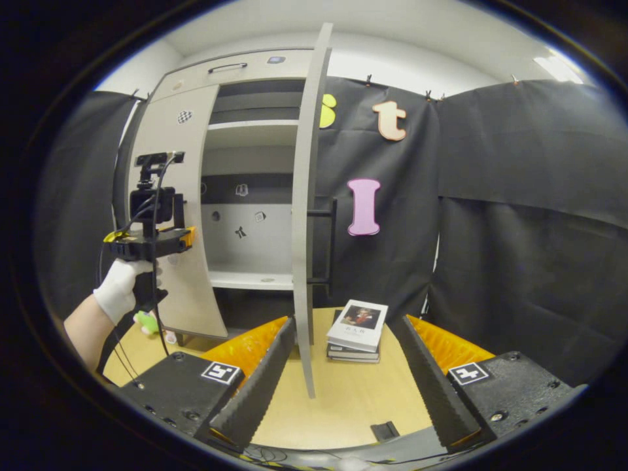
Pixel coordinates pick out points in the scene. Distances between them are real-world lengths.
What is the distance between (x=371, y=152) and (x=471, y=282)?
624 millimetres

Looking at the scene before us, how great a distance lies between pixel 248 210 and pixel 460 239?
0.699 m

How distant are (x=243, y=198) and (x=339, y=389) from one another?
56.7 centimetres

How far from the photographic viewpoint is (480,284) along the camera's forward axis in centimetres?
51.9

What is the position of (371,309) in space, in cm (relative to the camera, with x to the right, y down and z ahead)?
(16.1, 24.6, 55.3)

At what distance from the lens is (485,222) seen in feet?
1.612

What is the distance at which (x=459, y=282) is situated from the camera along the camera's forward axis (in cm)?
61.3

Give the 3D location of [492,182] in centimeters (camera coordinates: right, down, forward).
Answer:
(52.2, -19.0, 43.4)

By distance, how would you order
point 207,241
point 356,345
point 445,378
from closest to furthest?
point 445,378
point 356,345
point 207,241

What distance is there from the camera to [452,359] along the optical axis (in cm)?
6.8

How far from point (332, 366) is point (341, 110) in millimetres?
802

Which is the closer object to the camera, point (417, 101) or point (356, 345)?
point (356, 345)

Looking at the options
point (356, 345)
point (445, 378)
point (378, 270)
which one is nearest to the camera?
point (445, 378)

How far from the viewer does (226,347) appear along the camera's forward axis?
0.095 metres

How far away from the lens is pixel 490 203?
18.03 inches

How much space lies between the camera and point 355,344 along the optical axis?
0.363 meters

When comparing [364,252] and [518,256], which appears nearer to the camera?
[518,256]

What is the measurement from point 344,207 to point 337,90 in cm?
45.3

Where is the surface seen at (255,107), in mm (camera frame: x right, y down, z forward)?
(-158, -353, 409)

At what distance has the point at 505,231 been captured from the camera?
417 mm

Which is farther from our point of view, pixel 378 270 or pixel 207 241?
pixel 378 270

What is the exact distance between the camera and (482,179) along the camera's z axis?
0.468 m

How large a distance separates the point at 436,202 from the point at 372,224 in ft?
0.925
